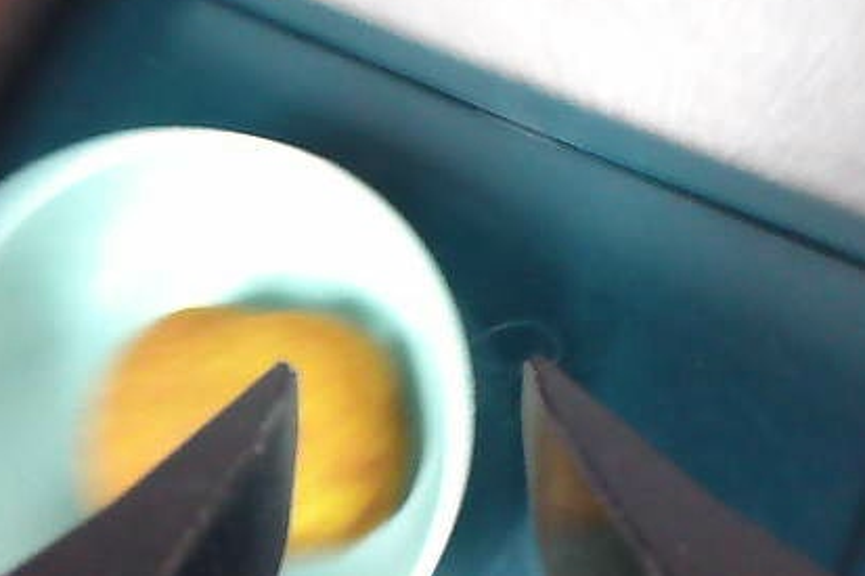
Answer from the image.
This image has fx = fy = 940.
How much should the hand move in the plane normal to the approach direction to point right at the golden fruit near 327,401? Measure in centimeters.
1.7 cm to the left; 4.5 cm down.
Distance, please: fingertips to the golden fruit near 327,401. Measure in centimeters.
~7.9 cm.
